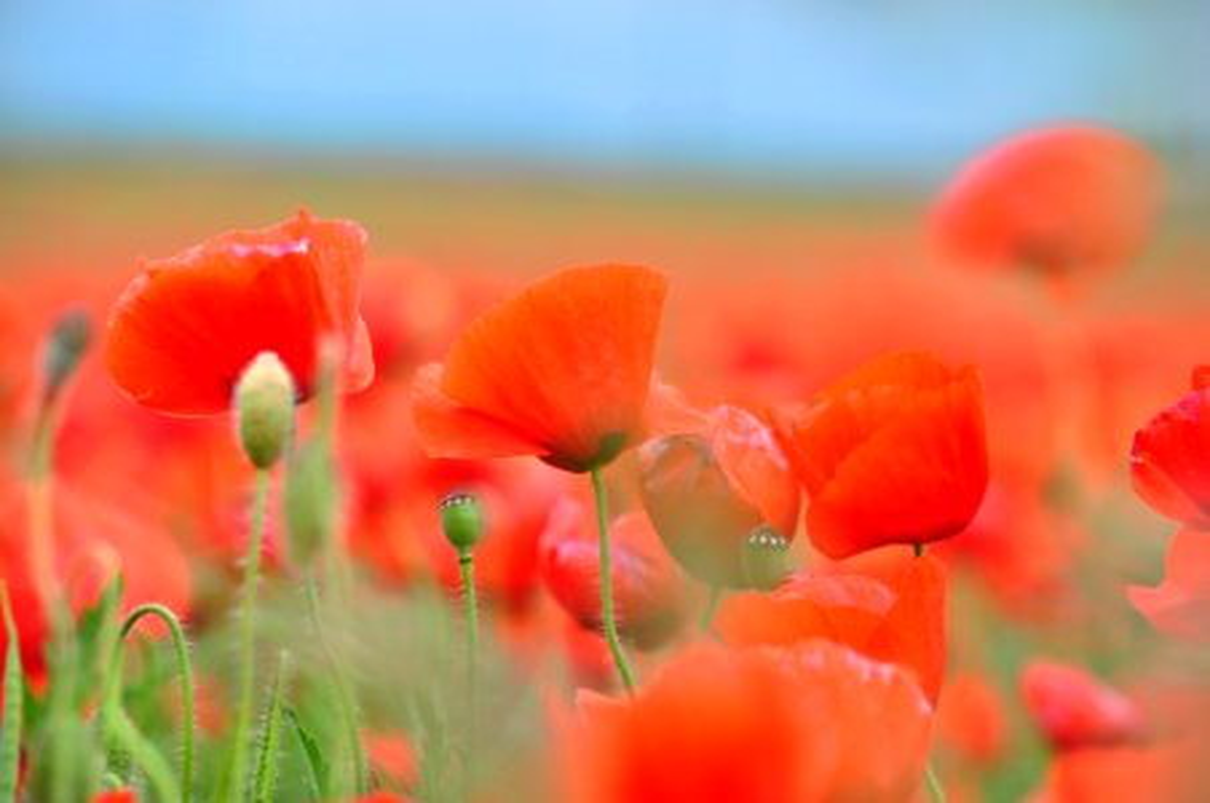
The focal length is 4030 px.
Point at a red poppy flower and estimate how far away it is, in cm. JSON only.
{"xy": [239, 314], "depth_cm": 84.3}
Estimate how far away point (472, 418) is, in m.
0.854
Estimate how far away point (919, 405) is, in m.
0.839
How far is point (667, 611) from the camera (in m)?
0.882
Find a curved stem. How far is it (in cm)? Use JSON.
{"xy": [609, 584], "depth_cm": 81.4}
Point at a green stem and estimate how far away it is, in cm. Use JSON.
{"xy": [469, 654], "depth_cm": 79.6}
